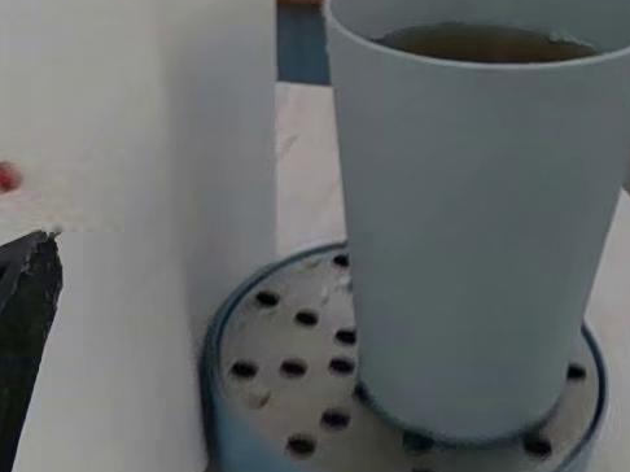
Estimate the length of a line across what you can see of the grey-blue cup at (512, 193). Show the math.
True size ≈ 6.9 cm
Edges: (347, 210), (622, 183)
Apparent size = √((622 - 347)² + (210 - 183)²) = 276 px
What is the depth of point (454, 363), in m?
0.235
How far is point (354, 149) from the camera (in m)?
0.214
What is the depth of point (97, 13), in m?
0.184
